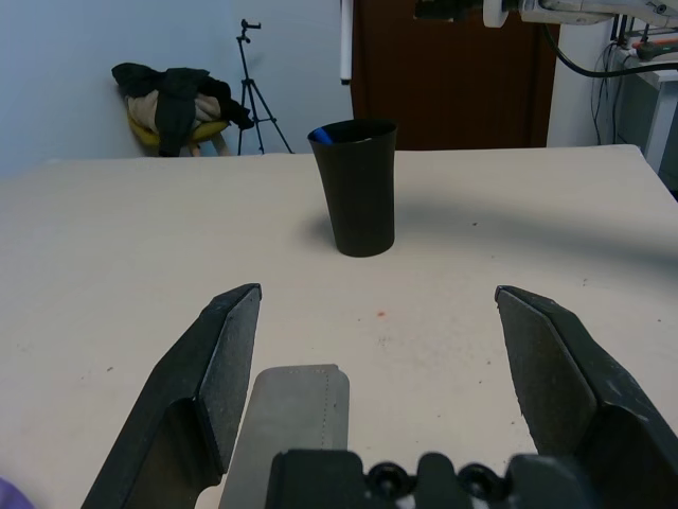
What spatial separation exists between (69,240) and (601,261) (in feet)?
1.997

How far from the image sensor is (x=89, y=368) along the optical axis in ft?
1.029

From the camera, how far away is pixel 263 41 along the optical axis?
218.6 cm

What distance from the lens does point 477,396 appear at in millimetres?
243

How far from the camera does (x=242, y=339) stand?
10.3 cm

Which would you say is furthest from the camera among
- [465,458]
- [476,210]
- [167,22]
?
[167,22]

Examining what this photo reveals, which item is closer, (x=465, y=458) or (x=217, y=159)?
(x=465, y=458)

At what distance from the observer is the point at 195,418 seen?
0.076 meters

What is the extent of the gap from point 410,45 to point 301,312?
162.9 centimetres

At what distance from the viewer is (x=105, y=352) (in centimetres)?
32.9

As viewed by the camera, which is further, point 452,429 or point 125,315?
point 125,315

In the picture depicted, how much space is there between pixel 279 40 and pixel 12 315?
2123mm

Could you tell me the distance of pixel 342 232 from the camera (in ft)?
1.301

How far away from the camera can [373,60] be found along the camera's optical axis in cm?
173.3

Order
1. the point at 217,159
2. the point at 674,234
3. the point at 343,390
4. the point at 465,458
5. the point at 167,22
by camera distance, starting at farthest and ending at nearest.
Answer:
the point at 167,22, the point at 217,159, the point at 674,234, the point at 343,390, the point at 465,458

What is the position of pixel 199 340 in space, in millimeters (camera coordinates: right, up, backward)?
(-30, -18, -88)

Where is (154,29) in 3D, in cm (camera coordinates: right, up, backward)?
(-77.6, 94.4, -172.6)

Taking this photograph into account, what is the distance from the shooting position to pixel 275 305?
1.151 feet

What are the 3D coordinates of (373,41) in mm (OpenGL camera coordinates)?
(138, 871, -1697)

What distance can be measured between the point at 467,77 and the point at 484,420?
1.702 meters

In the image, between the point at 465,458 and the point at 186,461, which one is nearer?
the point at 186,461

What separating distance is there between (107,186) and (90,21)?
3.695 ft

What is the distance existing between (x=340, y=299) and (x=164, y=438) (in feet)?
0.917
